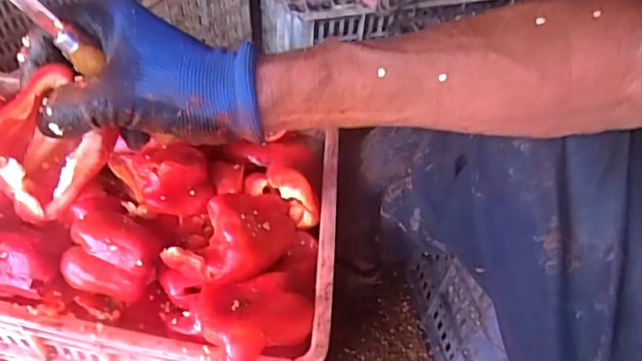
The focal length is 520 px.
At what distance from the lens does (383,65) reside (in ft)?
1.034

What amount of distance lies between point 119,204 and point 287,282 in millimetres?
200

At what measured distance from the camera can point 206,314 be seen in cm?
44.9

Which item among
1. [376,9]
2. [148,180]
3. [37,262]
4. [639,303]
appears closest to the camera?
[639,303]

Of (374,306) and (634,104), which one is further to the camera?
(374,306)

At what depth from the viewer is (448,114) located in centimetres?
34.3

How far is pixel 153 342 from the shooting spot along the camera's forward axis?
0.460 meters

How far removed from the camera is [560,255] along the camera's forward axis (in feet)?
1.229

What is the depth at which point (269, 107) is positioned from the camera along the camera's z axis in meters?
0.309

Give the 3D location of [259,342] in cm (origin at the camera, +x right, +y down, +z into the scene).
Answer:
(-5.4, 14.2, 44.5)

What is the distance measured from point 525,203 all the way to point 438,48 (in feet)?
0.484

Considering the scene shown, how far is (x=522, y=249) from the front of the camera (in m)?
0.414

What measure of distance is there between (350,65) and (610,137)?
0.628 ft

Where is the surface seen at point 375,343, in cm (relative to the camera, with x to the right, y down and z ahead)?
(8.1, 25.1, 80.2)

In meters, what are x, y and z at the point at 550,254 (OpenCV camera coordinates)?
(0.157, 0.052, 0.379)

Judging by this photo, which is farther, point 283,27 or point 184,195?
point 283,27

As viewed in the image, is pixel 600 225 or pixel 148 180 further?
pixel 148 180

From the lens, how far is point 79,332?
0.458m

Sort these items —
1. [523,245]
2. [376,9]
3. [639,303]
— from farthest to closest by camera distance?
[376,9] → [523,245] → [639,303]

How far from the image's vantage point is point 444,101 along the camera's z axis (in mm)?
334

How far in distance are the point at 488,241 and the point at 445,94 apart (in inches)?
6.51

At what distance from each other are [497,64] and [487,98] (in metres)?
0.022

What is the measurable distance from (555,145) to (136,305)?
386 millimetres
